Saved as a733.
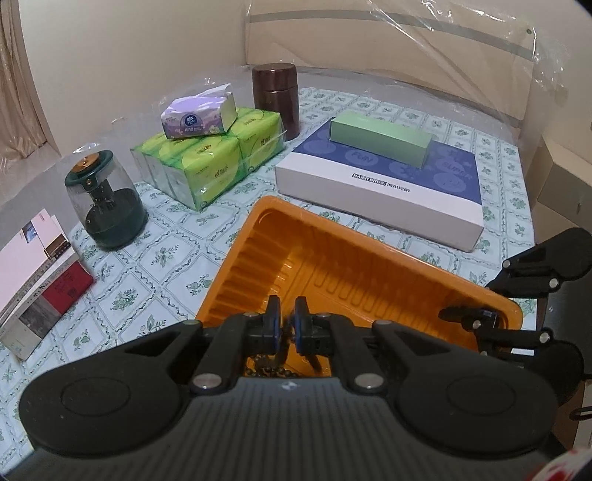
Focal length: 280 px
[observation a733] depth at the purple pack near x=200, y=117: 46.9 cm
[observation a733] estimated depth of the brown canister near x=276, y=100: 59.4 cm
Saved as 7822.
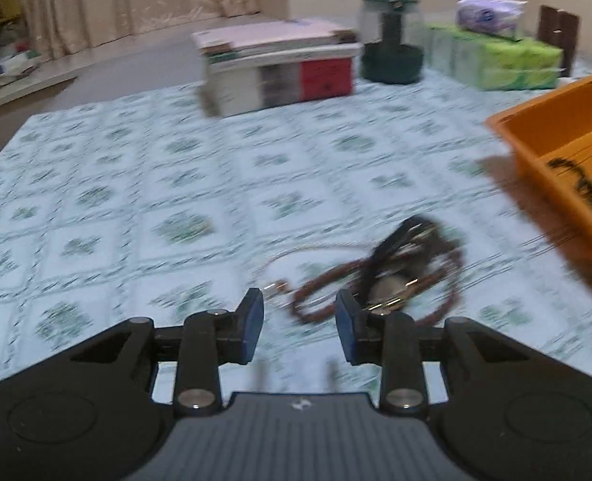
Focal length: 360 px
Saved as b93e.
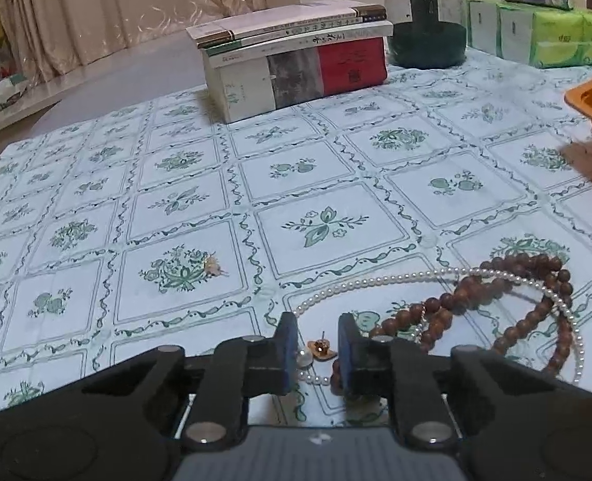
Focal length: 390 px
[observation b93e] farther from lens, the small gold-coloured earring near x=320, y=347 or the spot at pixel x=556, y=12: the spot at pixel x=556, y=12
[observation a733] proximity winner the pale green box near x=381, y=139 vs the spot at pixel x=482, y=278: the spot at pixel x=482, y=278
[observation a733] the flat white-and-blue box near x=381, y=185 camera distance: 40.3 cm
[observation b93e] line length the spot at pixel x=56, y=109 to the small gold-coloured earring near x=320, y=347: 79.3 cm
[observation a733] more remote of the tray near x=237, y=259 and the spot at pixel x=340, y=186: the spot at pixel x=340, y=186
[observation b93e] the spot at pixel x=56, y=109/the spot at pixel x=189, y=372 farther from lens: the spot at pixel x=56, y=109
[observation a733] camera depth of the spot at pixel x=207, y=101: 46.9 cm
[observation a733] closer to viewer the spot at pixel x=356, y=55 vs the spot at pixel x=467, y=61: the spot at pixel x=467, y=61
